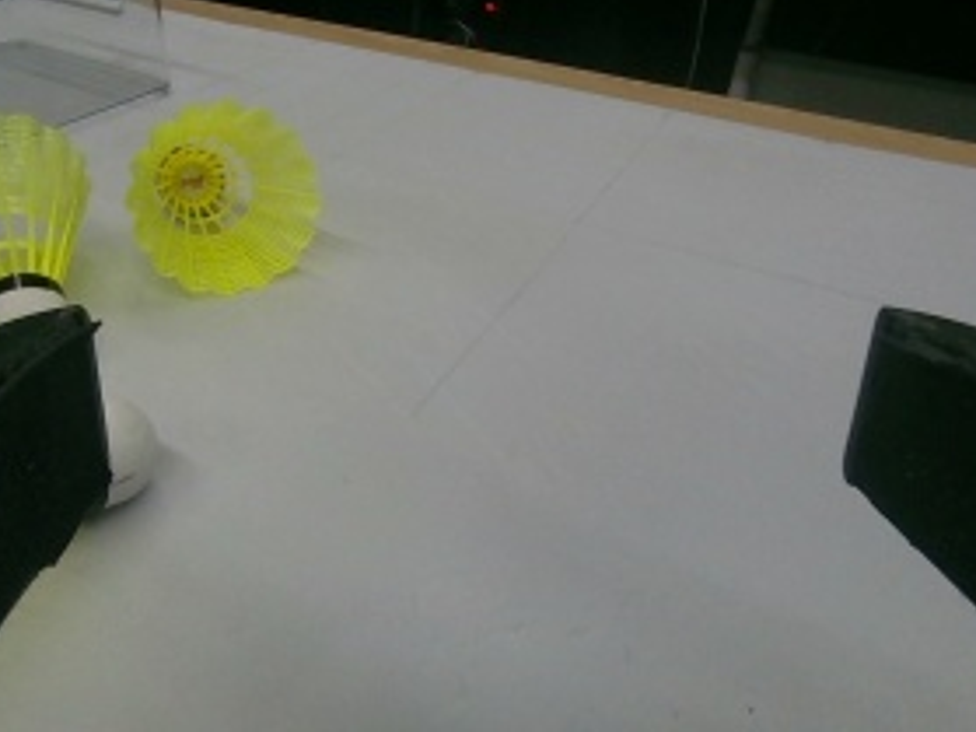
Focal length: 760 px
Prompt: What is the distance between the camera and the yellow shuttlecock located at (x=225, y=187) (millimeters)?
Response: 268 mm.

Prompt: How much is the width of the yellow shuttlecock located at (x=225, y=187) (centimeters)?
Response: 6.2 cm

